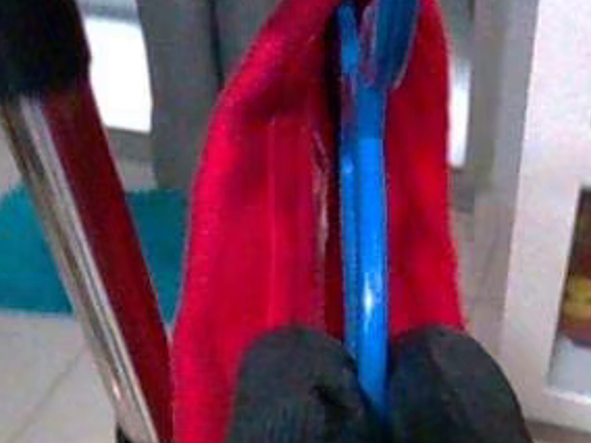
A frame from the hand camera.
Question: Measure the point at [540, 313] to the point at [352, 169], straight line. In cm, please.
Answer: ~83.5 centimeters

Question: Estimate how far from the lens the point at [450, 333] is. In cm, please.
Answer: ~9.1 centimeters

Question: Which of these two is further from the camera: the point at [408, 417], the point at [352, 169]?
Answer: the point at [352, 169]

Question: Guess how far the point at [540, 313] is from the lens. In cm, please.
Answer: ~90.3 centimeters

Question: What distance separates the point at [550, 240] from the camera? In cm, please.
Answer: ~84.2 centimeters

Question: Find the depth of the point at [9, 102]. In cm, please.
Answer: ~19.4 centimeters

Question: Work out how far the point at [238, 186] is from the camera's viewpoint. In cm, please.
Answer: ~13.2 centimeters

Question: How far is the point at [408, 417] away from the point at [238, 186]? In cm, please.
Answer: ~6.3 centimeters

